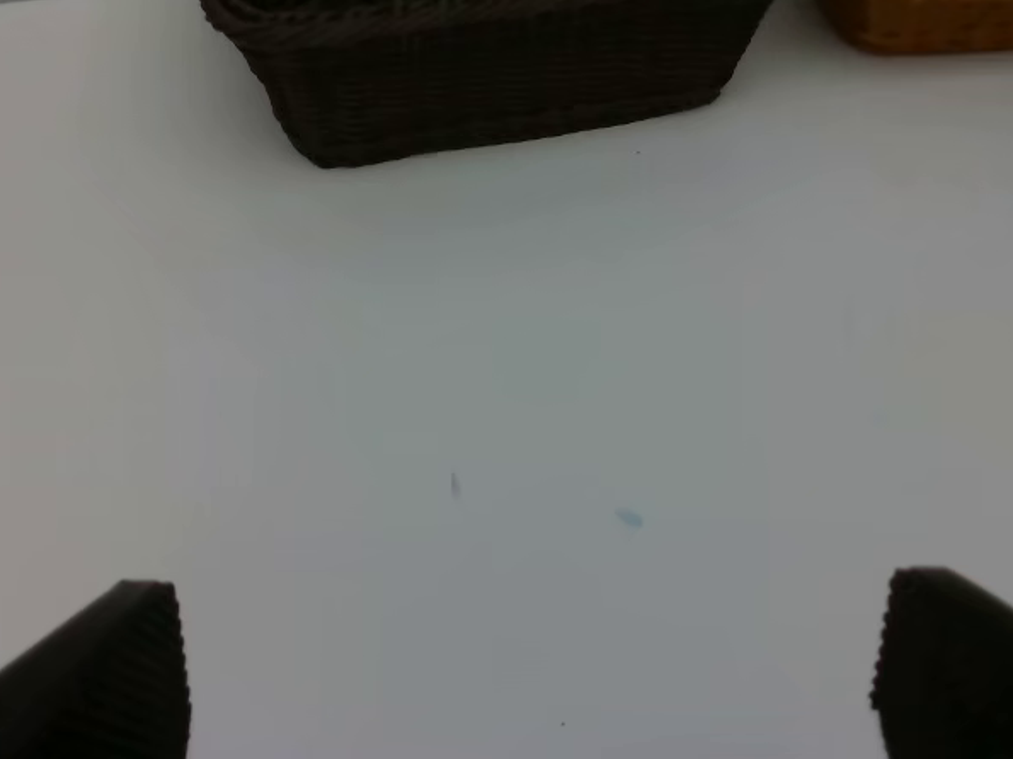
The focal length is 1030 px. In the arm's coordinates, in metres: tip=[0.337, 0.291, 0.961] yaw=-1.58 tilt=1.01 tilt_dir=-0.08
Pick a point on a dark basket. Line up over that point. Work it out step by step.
Dark basket: at (492, 70)
Going straight down, the gripper lands: below the image
Gap right in the image ~ 0.021 m
Gap up in the image ~ 0.359 m
Image right, in the arm's axes = (cos(yaw), sin(yaw)) = (cos(-1.58), sin(-1.58)) = (-0.009, -1.000)
Image up, in the arm's axes = (-sin(yaw), cos(yaw)) = (1.000, -0.009)
Move = gap right * image right + gap up * image up = 0.021 * (-0.009, -1.000) + 0.359 * (1.000, -0.009) = (0.359, -0.024) m
New position = tip + move = (0.337, 0.291) + (0.359, -0.024) = (0.696, 0.267) m
Length of the move = sqrt(0.359**2 + (-0.024)**2) = 0.360 m
Lined up to begin with (within 0.02 m)? 0.360 >= 0.02, so no
